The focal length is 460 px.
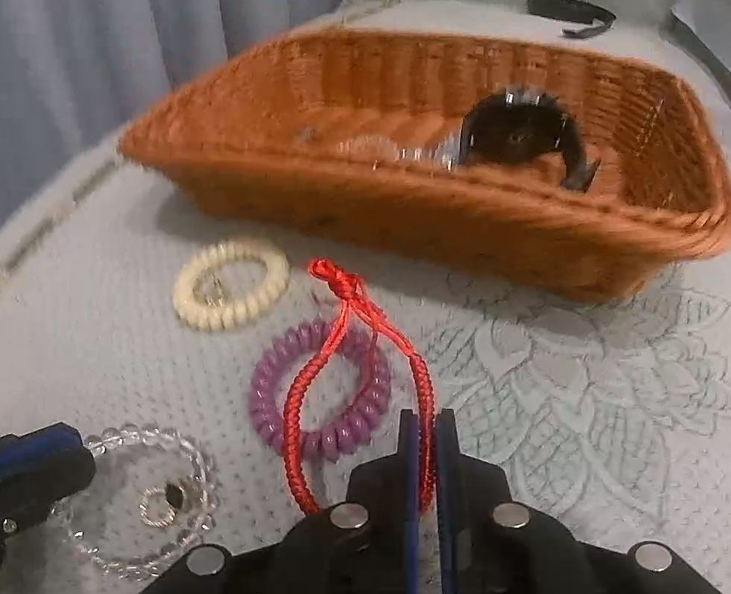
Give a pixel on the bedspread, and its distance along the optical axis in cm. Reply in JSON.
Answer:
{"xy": [690, 502], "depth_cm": 11.2}

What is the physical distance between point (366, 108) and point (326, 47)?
6.0 cm

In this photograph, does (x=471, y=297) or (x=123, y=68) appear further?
(x=123, y=68)

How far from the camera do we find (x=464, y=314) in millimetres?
181

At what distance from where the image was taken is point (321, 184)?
0.16m

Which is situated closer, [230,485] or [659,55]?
[230,485]

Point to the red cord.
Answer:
(348,354)

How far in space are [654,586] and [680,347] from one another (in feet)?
0.46

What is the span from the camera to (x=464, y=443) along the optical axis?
14.2 cm

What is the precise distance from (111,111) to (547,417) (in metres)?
0.70

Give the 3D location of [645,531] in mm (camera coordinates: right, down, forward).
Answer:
(85, 73, 109)

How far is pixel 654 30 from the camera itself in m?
0.70

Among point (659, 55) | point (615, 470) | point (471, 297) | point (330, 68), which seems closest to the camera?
point (615, 470)

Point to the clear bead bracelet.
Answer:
(151, 499)

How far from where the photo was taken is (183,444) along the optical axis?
0.15m

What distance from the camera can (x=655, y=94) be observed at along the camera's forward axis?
0.22 m

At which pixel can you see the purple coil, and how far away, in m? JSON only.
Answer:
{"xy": [322, 395], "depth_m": 0.162}

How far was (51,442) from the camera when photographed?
0.12 metres

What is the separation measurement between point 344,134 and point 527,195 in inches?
6.81

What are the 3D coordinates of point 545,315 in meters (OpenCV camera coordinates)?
(0.073, 0.007, 0.176)

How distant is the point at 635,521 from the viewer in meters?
0.11
